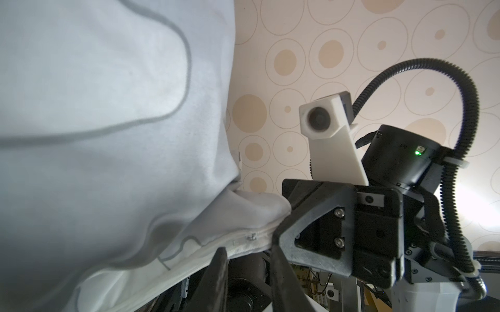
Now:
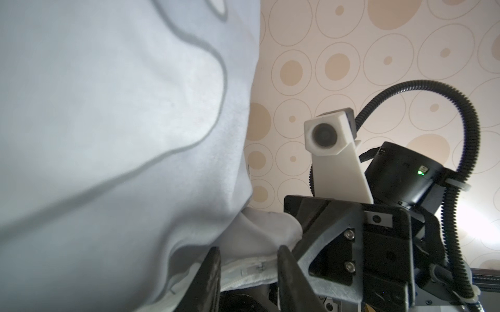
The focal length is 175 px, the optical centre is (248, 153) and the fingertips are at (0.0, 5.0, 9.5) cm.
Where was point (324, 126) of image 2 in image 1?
[318, 109]
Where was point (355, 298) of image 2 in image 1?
[343, 271]
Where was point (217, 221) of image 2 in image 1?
[200, 195]
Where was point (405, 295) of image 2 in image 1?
[391, 269]
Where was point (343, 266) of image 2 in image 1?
[333, 243]
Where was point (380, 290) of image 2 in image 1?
[368, 265]
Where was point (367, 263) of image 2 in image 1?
[357, 240]
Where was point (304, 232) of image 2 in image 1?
[293, 209]
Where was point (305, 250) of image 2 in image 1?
[292, 223]
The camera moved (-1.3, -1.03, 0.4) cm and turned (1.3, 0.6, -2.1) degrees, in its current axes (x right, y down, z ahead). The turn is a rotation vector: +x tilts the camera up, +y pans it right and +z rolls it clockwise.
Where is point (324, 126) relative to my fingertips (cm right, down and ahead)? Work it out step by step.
Same point in image 1: (318, 109)
Lens distortion: small
Without the rotation = (318, 109) rotated by (-1.3, -0.6, 2.1) degrees = (317, 116)
Shift in y = 116 - 126 = -10 px
Pixels from centre = 116 - 153 = -37 px
Depth = (focal length · move down - pixels from centre · move ahead) / shift = (175 · (-1.03) - (-37) · 0.4) / (-10) = (-180.25 - (-14.8)) / (-10) = -165.45 / (-10) = 16.5 cm
Right of the camera = (x - centre x) · depth / focal length = (324 - 248) · 16.5 / 175 = 7.2 cm
Down from the camera = (y - centre y) · depth / focal length = (126 - 153) · 16.5 / 175 = -2.5 cm
From the fingertips = (right, down, depth) - fingertips = (7.2, -2.5, 16.5) - (0.0, 5.0, 9.5) = (7.2, -7.5, 7.0) cm
Would the fingertips close on that exact spot? no
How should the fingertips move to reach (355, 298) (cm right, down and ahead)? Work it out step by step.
Same point in image 1: (343, 271)
Lens distortion: small
Without the rotation = (343, 271) rotated by (-1.3, -0.6, 2.1) degrees = (338, 280)
Shift in y = 280 - 298 = -18 px
Pixels from centre = 280 - 153 = 127 px
Depth = (focal length · move down - pixels from centre · move ahead) / shift = (175 · (-1.03) - 127 · 0.4) / (-18) = (-180.25 - 50.8) / (-18) = -231.05 / (-18) = 12.8 cm
Right of the camera ≈ 7.8 cm
Down from the camera ≈ 10.0 cm
From the fingertips = (right, down, depth) - fingertips = (7.8, 10.0, 12.8) - (0.0, 5.0, 9.5) = (7.8, 5.0, 3.3) cm
Would the fingertips close on that exact spot? no
